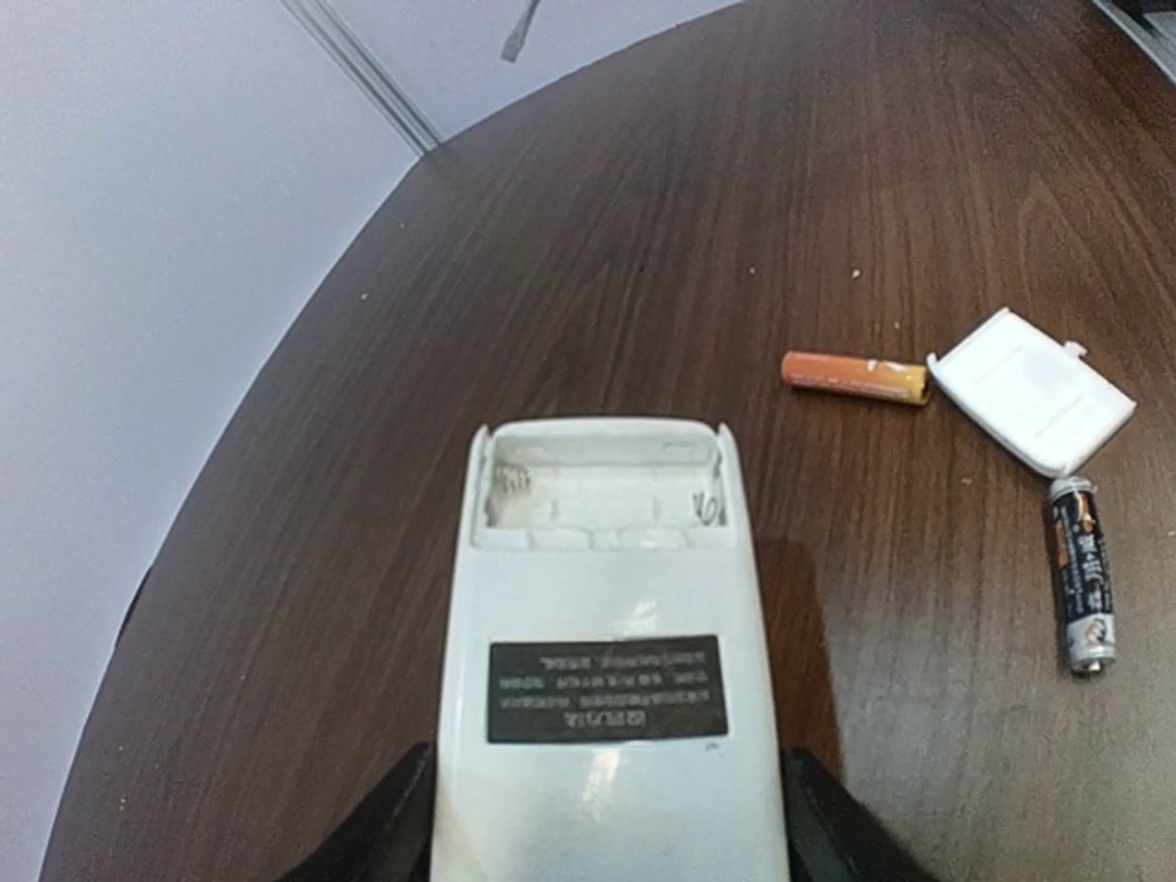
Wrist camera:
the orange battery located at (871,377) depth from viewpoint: 6.1 in
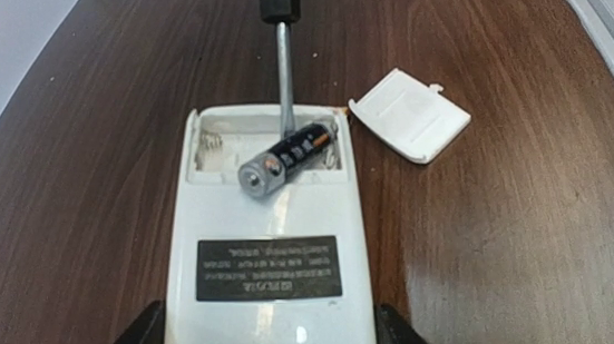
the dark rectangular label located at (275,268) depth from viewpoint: 3.6 in
